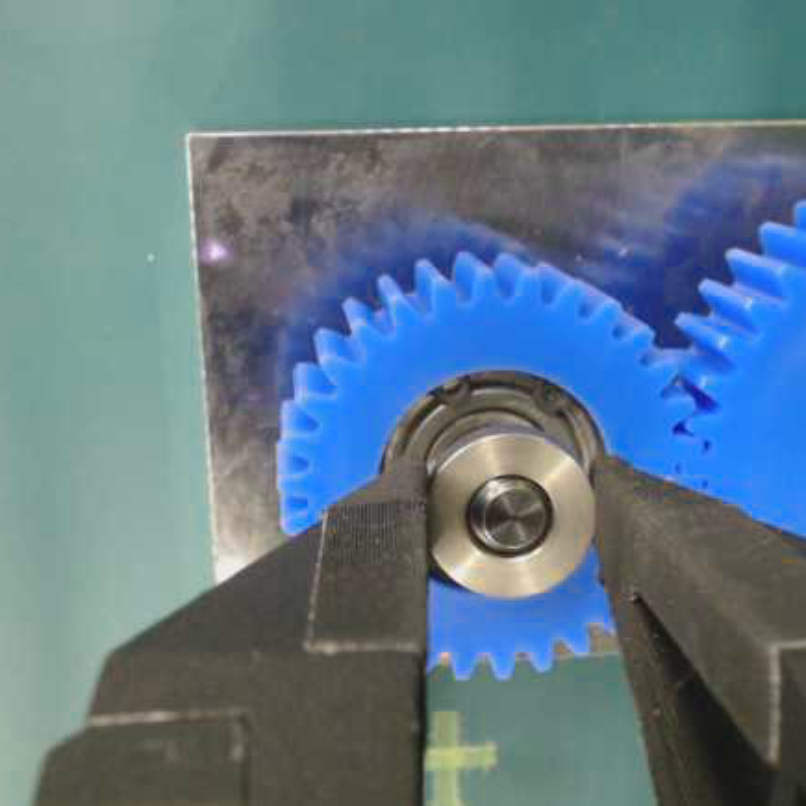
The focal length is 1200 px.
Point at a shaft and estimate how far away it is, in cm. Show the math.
Pixel: (512, 516)
Edge pixels: (479, 546), (539, 485)
Size in the image = sqrt((539 - 479)^2 + (546 - 485)^2) = 86 px
Real size ≈ 1.2 cm
Distance from the camera = focal length * real size / size in the image = 1200 * 1.2 / 86 = 16.7 cm
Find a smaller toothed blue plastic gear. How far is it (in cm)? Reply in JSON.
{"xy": [358, 399], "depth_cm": 17.7}
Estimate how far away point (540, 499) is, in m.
0.17
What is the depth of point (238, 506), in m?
0.22
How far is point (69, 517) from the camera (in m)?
0.24
